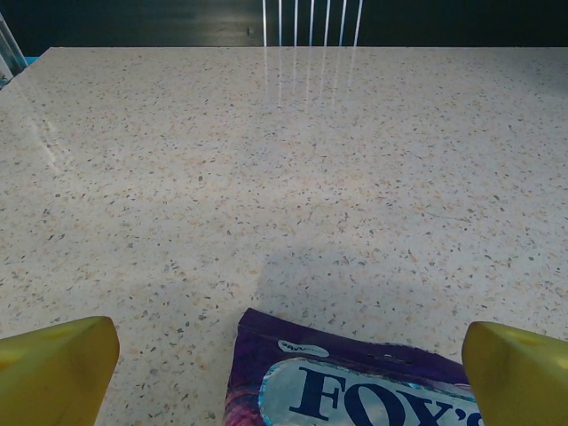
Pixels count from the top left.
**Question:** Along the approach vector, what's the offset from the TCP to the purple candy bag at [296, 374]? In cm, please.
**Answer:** 2.2 cm

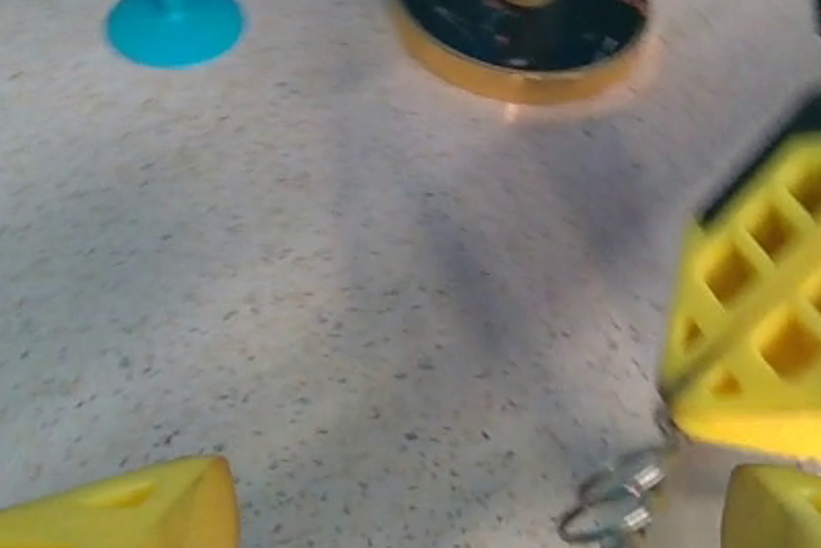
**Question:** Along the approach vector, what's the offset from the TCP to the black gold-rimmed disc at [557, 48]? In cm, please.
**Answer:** 36.6 cm

